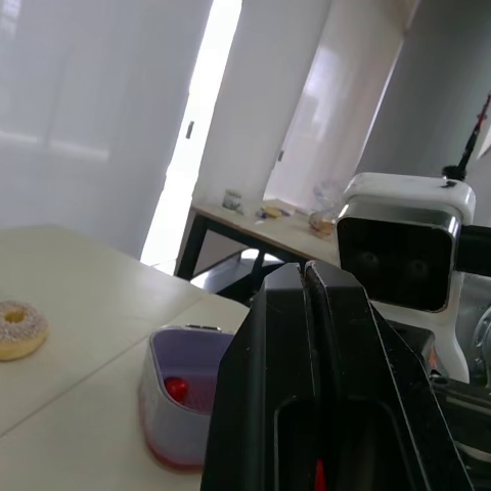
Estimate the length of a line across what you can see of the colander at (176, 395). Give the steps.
Actual size ≈ 15.5 cm
Opposite edges: (161, 464), (193, 325)
Size in pixels = √((193 - 161)² + (464 - 325)²) = 143 px
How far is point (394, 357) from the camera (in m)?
0.065
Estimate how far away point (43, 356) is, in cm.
45.2
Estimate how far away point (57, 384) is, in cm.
42.1
